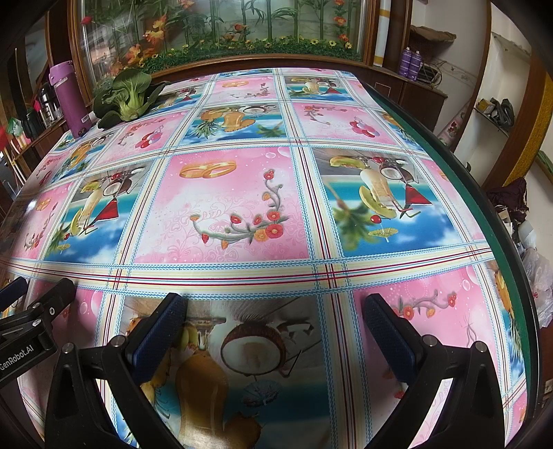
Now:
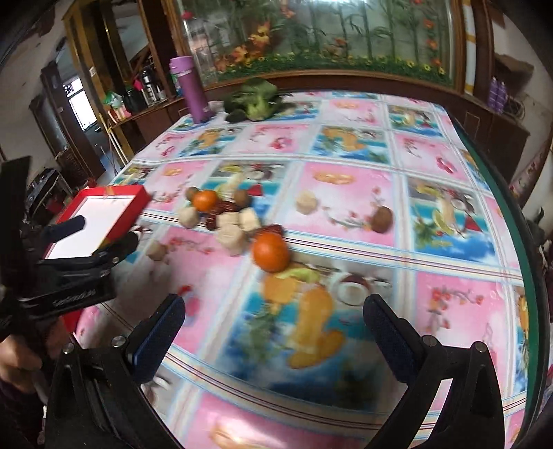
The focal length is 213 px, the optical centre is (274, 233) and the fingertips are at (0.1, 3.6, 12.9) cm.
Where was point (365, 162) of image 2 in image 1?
[253, 140]
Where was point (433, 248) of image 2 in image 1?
[371, 244]
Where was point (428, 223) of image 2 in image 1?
[354, 207]
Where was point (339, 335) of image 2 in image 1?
[250, 422]
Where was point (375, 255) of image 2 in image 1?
[278, 280]
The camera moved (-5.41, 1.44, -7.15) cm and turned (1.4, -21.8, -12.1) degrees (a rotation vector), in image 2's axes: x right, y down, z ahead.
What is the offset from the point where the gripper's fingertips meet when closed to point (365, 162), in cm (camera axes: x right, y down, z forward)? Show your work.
Match in image 1: (253, 140)
Lens distortion: too large to triangulate
Depth by eye ≈ 27.6 cm
Right of the camera ≈ 13.3 cm
Down from the camera ≈ -10.3 cm
From the fingertips = (right, down, depth) − fingertips = (13.3, -10.3, 27.6) − (0.1, 3.6, 12.9) = (13.2, -13.9, 14.7) cm
Between the fingers? no
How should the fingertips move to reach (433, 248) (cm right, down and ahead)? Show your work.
Match in image 1: (371, 244)
Lens distortion: too large to triangulate
Depth by eye ≈ 17.3 cm
Right of the camera ≈ 16.3 cm
Down from the camera ≈ 1.5 cm
From the fingertips = (right, down, depth) − fingertips = (16.3, 1.5, 17.3) − (0.1, 3.6, 12.9) = (16.2, -2.1, 4.4) cm
Between the fingers? no
